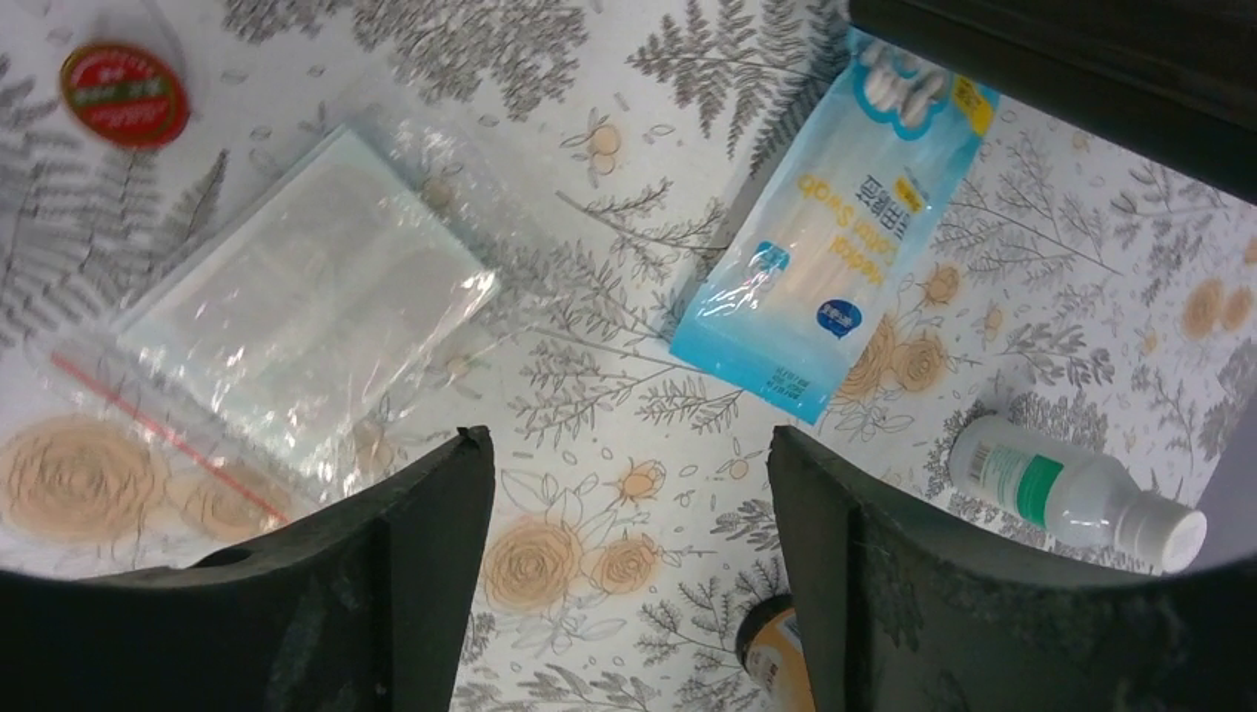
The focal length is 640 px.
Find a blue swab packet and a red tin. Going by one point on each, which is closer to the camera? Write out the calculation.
Blue swab packet: at (830, 281), depth: about 26.7 cm
Red tin: at (125, 92), depth: about 16.6 cm
Depths: 16.6 < 26.7
Answer: red tin
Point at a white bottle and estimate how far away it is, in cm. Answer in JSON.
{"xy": [1073, 490], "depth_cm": 28.4}
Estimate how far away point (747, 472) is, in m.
0.288
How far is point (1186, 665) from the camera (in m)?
0.041
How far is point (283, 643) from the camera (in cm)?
6.1
